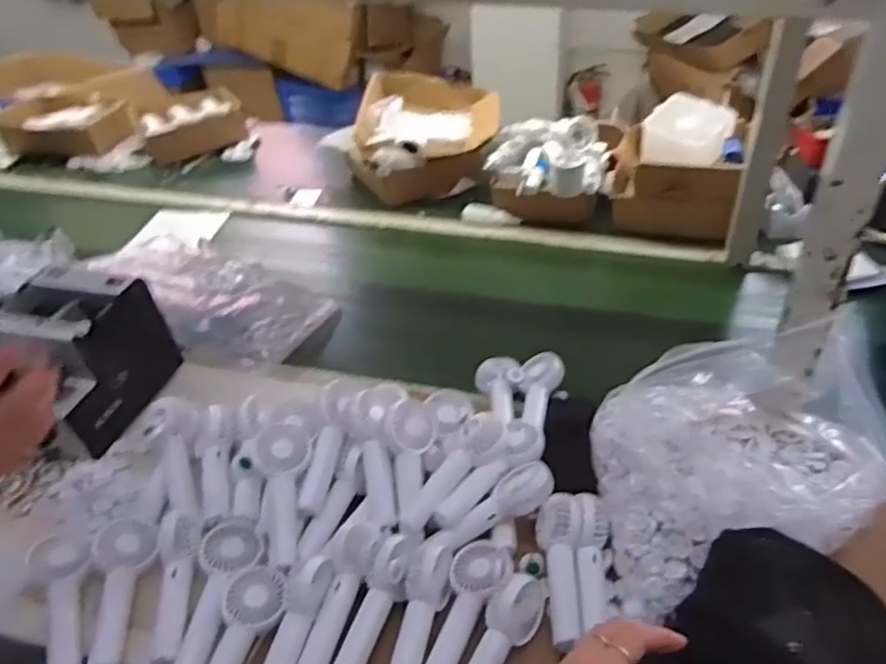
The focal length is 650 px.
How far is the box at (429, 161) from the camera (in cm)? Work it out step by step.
Edges: (351, 131), (498, 131)
True span: about 29.1 cm
Span in pixels = 498 - 351 = 147 px
Depth = focal length * true span / span in pixels = 650 * 29.1 / 147 = 128.7 cm
